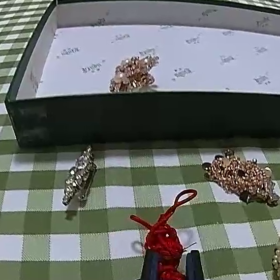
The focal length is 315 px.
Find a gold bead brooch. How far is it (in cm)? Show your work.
Position in the image: (241, 174)
Endpoints: (212, 160), (279, 198)
Span in the image = sqrt((279 - 212)**2 + (198 - 160)**2) = 77 px
Actual span ~ 4.4 cm
Distance = focal length * actual span / span in the image = 315 * 4.4 / 77 = 18.0 cm
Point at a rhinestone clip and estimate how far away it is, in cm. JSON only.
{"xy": [79, 175], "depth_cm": 15.7}
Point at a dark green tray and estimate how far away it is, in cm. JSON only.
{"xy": [203, 119], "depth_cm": 18.5}
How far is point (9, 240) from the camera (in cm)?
13.4
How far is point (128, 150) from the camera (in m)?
0.184
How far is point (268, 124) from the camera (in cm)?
19.7
